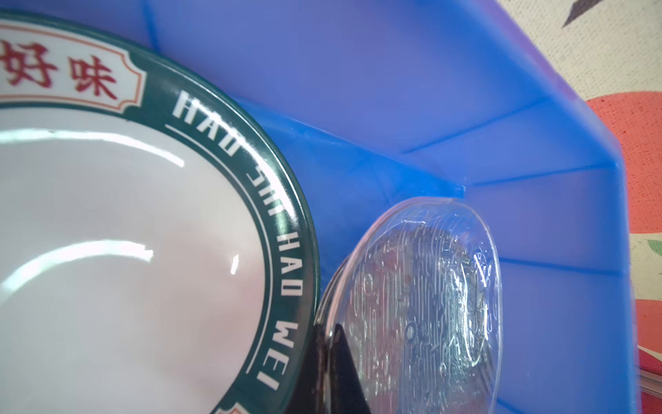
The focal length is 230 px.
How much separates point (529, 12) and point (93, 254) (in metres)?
0.31

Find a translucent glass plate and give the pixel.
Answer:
(422,304)

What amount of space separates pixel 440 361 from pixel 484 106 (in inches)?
5.66

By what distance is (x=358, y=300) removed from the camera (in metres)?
0.12

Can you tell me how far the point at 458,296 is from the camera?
158 millimetres

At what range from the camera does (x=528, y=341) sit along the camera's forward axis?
0.16 m

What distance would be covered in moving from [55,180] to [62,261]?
0.090 ft

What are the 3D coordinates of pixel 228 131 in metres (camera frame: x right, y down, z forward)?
(-0.044, -0.030, 0.104)

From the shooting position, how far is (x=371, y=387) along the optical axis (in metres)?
0.12

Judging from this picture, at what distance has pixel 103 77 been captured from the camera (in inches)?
3.36

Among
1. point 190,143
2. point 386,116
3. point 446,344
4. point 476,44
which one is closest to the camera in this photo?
point 476,44

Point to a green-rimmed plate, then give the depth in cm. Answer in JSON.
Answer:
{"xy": [125, 268], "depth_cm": 9.2}

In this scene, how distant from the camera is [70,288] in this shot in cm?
8.4

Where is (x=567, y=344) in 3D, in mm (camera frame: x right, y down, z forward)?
(151, 83, 144)

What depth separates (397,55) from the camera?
88 millimetres

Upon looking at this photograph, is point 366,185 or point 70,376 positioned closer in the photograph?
point 70,376

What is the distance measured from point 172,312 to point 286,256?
5.2cm

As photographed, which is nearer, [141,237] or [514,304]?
[141,237]

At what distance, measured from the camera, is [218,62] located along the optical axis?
0.340 feet
